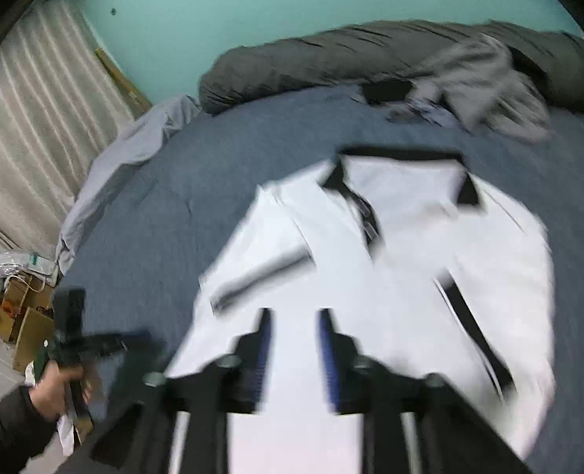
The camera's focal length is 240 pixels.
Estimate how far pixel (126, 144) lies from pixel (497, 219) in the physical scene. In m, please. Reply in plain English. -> roughly 1.631 meters
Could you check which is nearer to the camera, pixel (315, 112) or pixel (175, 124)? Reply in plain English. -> Pixel (315, 112) is in front.
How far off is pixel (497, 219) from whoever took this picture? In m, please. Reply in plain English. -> Depth: 0.234 meters.
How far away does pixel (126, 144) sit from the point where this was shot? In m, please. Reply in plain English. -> Approximately 1.120 meters.
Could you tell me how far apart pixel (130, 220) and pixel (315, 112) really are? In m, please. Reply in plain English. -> Just about 0.654 meters.
